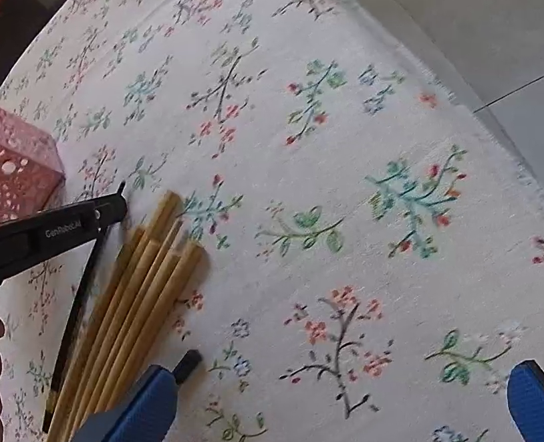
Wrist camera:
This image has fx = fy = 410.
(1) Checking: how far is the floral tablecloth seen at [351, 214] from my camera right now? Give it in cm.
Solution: About 18.5 centimeters.
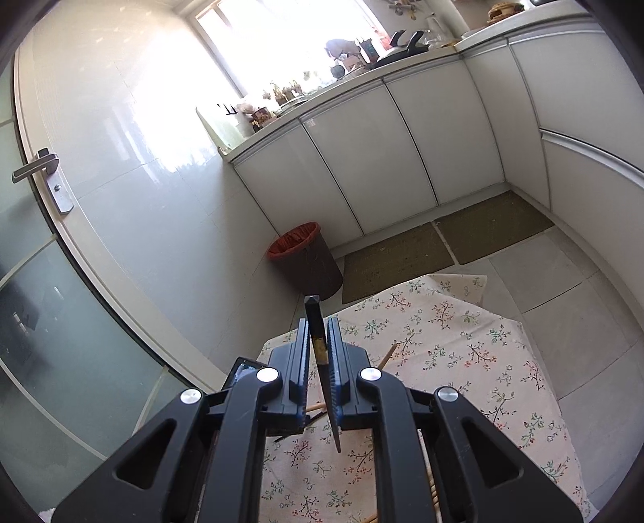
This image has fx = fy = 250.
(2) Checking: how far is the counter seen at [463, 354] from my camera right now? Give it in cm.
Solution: About 33.7 centimeters.
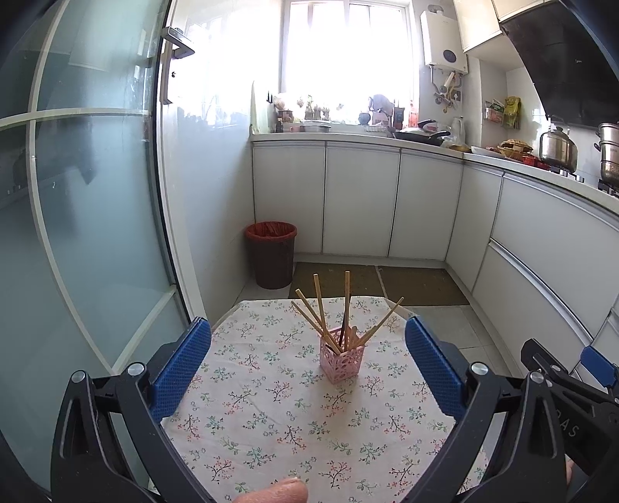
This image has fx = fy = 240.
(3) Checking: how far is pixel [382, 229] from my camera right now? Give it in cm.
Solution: About 133.2 centimeters.
